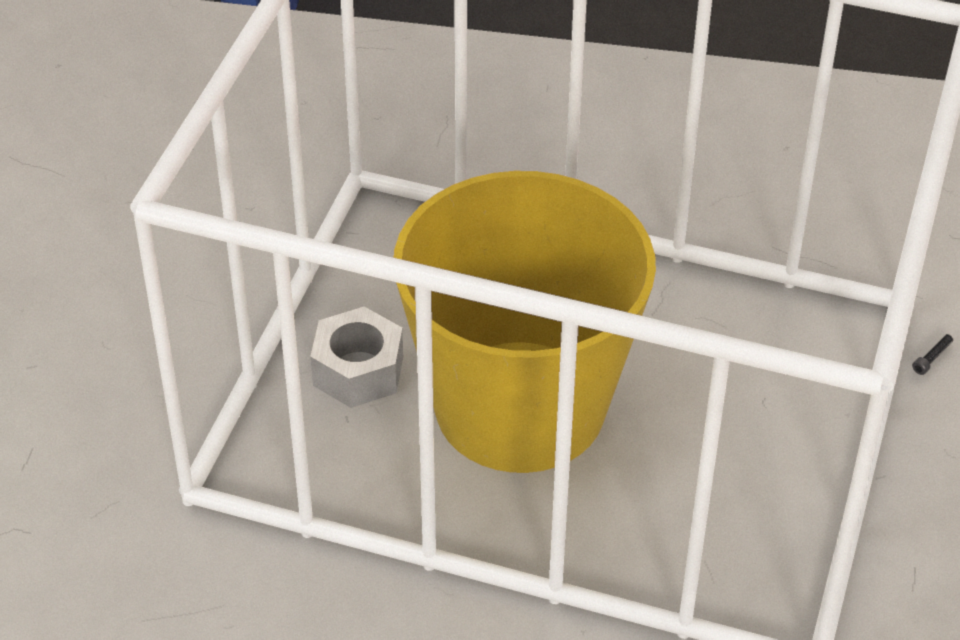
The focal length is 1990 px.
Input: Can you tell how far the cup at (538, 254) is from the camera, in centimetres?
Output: Around 74.2 cm.
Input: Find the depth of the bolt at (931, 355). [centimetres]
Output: Around 76.3 cm.
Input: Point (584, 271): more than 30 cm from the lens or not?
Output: Yes.
